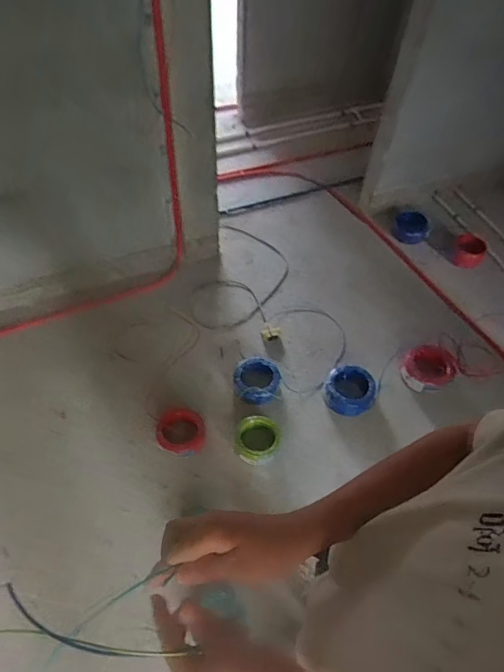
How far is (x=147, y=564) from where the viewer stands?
1.370 metres

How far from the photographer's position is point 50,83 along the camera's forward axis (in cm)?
156.4

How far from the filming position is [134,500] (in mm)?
1480

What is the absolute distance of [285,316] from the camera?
207.3 cm

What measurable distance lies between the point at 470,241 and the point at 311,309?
0.990 meters

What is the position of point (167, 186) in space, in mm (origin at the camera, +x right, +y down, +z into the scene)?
(-372, -620, 1990)

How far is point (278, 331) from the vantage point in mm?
2012

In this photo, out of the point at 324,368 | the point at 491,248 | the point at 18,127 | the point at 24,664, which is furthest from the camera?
the point at 491,248

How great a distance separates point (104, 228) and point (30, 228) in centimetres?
30.3

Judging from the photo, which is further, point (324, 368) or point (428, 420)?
point (324, 368)

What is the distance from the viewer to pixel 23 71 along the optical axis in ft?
5.040

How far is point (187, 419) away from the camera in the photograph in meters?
1.612

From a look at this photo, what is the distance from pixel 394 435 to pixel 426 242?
1108 mm

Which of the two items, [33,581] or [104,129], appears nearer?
[33,581]

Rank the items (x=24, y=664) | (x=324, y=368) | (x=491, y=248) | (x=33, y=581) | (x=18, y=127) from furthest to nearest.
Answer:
1. (x=491, y=248)
2. (x=324, y=368)
3. (x=18, y=127)
4. (x=33, y=581)
5. (x=24, y=664)

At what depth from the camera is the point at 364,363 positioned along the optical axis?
6.332 feet

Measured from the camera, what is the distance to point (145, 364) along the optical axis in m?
1.881

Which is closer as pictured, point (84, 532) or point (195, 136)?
point (84, 532)

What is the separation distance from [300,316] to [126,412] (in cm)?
91.6

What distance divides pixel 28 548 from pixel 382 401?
1459mm

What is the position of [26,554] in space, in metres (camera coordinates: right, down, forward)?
(-0.762, 0.739, 1.312)

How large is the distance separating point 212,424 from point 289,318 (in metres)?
0.682

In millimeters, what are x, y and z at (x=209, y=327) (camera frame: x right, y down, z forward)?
(-204, -18, 2024)
